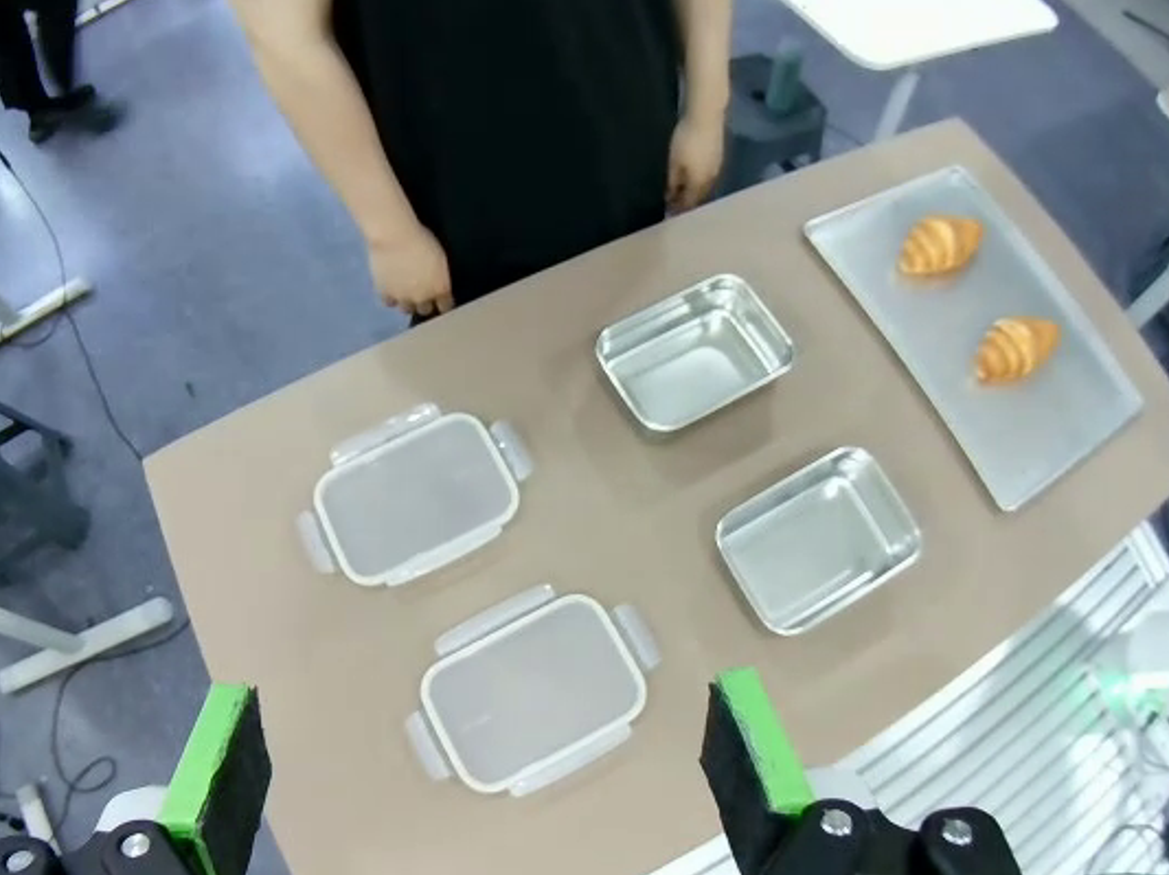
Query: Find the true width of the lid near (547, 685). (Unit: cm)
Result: around 19.1 centimetres
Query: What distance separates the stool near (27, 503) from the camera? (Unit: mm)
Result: around 1558 millimetres
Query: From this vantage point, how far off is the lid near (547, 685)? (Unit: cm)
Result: around 71.0 centimetres
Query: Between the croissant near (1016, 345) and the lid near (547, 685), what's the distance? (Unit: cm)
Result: around 64.3 centimetres
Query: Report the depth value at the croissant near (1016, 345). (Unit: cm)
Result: around 75.3 centimetres
